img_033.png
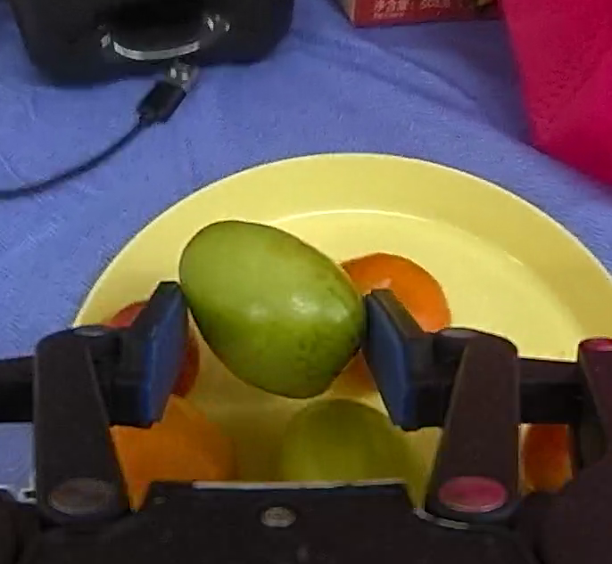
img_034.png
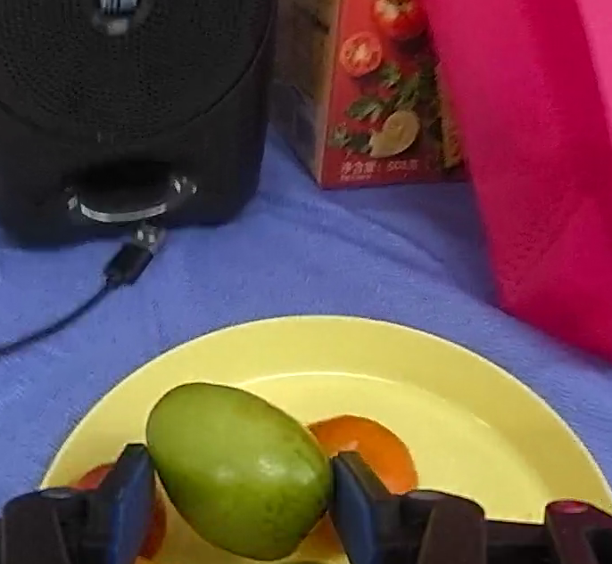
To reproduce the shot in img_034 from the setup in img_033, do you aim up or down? Up
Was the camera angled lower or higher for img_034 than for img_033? Higher
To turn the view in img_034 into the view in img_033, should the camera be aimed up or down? Down
